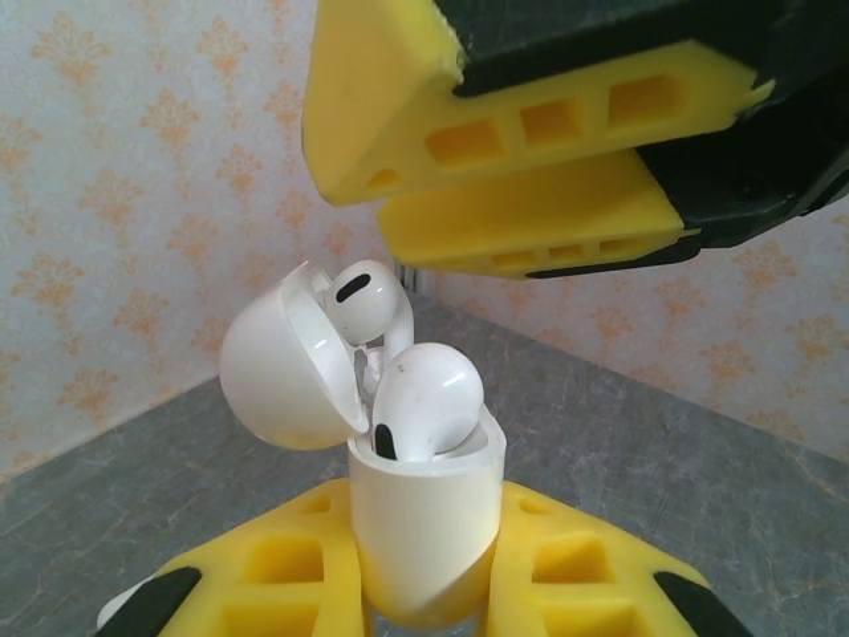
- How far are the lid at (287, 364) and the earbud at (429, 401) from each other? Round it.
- Somewhere around 0.02 m.
